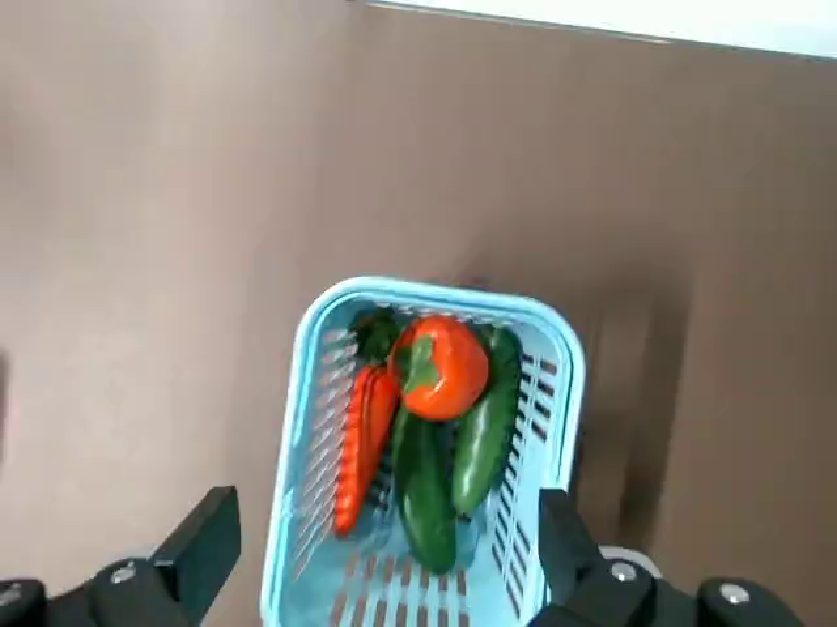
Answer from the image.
The long orange carrot-like vegetable is located 32.0cm from the end effector's fingertips.
Distance from the fingertips to the green stalk: 27.0cm.
